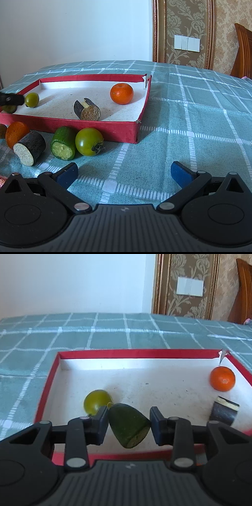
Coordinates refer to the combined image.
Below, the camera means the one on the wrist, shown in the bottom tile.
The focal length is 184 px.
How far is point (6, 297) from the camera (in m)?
0.632
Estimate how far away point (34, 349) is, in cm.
35.9
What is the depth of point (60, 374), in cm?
27.8
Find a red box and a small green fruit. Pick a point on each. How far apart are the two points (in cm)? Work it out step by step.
Red box: at (135, 353), depth ≈ 30.8 cm
Small green fruit: at (95, 401), depth ≈ 19.8 cm
Difference across the image ≈ 7.6 cm
Depth difference = 30.8 - 19.8 = 11.0 cm
Distance = sqrt(difference across the image^2 + depth difference^2) = sqrt(7.6^2 + 11.0^2) = 13.4 cm
